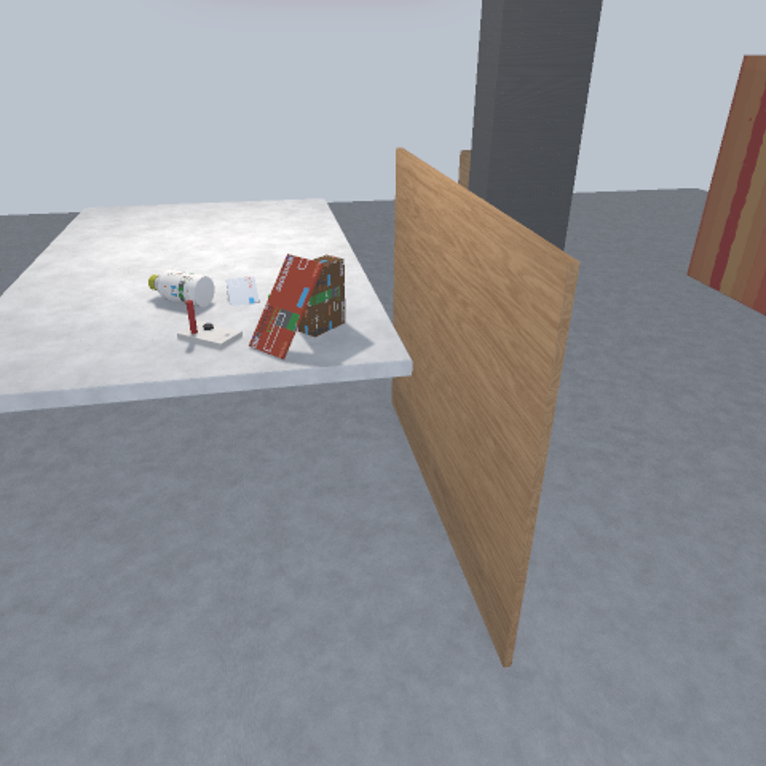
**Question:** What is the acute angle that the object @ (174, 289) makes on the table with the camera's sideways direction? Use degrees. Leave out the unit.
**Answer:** 24

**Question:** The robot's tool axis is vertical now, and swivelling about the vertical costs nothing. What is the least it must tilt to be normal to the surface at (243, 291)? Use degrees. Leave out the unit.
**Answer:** 32

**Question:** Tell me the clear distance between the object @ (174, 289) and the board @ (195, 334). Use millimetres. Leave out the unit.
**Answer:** 75

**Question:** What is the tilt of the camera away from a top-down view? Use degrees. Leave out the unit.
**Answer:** 61

